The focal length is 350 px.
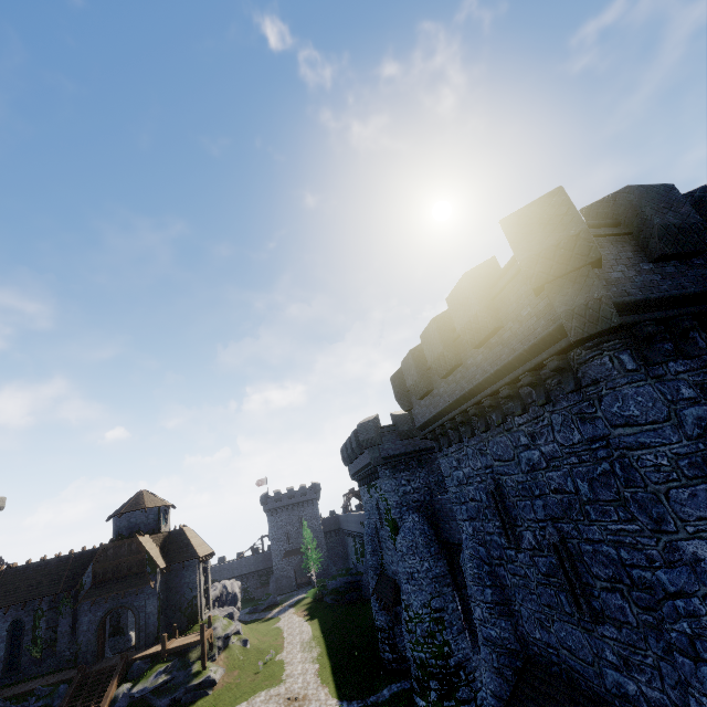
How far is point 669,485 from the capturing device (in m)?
6.35

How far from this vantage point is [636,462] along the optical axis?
681 centimetres

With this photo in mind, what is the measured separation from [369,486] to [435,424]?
671 inches

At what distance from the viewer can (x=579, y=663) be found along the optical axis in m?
8.99

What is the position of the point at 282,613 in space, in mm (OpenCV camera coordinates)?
(-9908, 36176, 49156)

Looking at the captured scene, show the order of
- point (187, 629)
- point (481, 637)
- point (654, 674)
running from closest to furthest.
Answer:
point (654, 674) → point (481, 637) → point (187, 629)

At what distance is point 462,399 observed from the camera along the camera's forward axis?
1191cm

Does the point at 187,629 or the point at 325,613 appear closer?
the point at 187,629

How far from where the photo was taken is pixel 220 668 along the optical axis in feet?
99.2

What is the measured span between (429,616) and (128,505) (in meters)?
33.8

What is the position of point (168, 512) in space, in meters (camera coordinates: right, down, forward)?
(-21.79, 18.67, 41.62)

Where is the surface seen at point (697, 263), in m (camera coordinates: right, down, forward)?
(7.77, -2.03, 7.98)

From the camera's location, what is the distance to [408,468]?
989 inches

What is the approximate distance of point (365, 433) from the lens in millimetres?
25344

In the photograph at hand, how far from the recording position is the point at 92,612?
1232 inches

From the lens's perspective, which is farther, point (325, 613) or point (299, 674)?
point (325, 613)

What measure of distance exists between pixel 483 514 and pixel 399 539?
41.8ft

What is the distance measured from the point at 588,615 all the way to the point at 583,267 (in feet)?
26.5

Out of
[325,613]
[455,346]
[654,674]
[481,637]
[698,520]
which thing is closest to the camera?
[698,520]

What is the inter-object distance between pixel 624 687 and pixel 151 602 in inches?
1485

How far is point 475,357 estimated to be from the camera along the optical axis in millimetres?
10766

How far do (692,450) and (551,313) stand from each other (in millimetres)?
3479

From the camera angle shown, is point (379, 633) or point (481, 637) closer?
point (481, 637)
